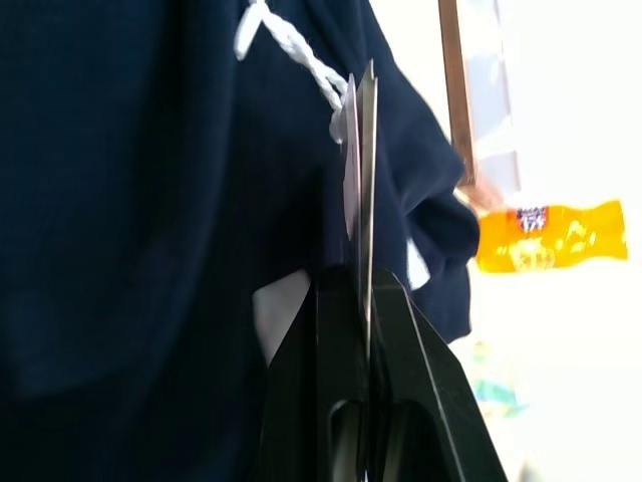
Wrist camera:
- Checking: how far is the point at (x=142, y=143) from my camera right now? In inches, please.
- ~3 inches.
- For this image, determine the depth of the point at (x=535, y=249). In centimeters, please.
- ~34 centimeters.
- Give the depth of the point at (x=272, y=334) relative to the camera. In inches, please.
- ~4 inches.
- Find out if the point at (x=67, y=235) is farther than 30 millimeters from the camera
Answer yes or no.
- Yes.
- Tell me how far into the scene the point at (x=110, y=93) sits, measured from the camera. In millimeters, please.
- ~79 millimeters.
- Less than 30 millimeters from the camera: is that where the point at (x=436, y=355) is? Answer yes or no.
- No.
